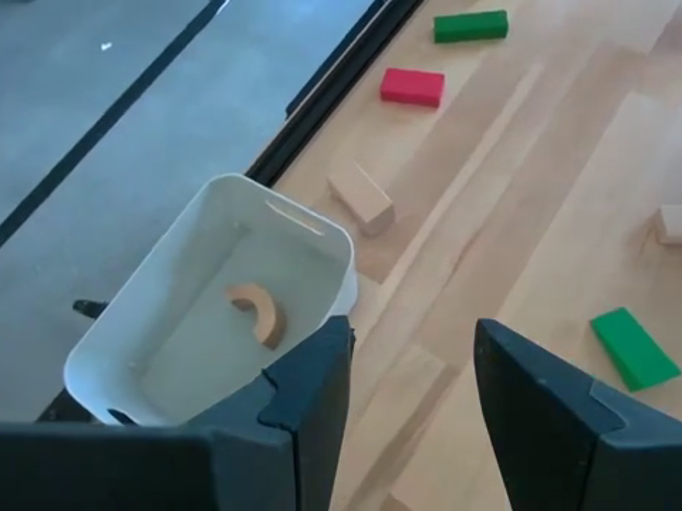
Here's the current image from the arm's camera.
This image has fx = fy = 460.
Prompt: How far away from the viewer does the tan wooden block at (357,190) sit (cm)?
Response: approximately 40.4 centimetres

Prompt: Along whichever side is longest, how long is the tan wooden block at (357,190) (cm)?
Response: approximately 6.6 centimetres

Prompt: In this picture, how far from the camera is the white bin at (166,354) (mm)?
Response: approximately 396 millimetres

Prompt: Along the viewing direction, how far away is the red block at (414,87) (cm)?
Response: approximately 45.8 centimetres

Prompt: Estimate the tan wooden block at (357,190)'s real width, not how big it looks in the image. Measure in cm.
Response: approximately 3.3 centimetres

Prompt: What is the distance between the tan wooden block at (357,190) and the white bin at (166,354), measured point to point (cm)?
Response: approximately 21.7 centimetres

